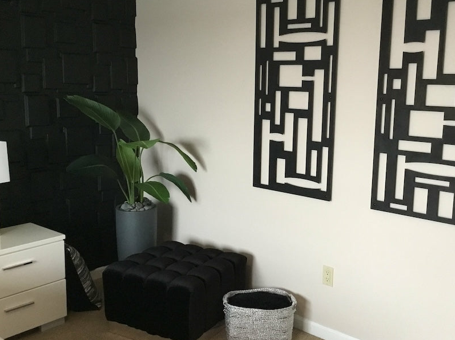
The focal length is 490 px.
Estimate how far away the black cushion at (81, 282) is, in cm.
281.2
